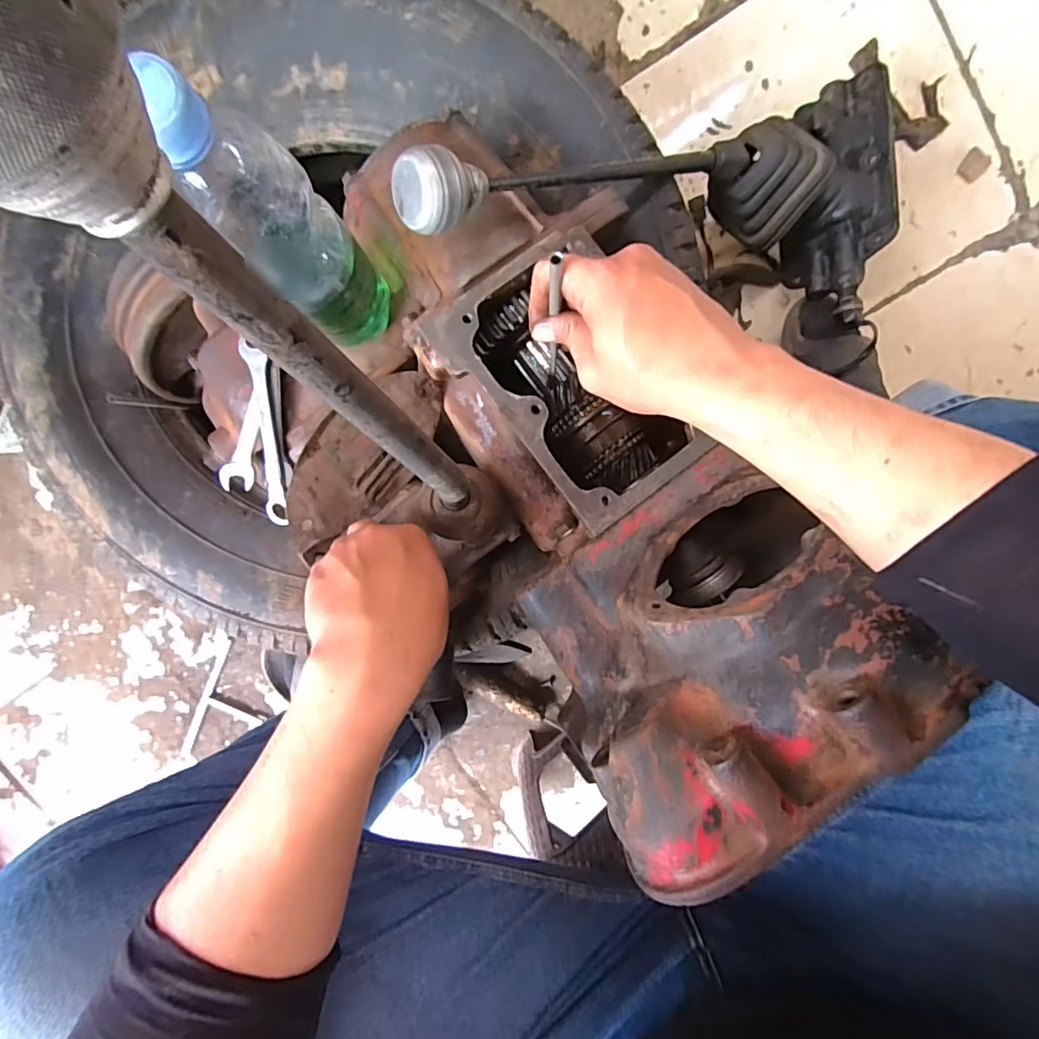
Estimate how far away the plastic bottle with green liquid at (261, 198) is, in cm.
31.3
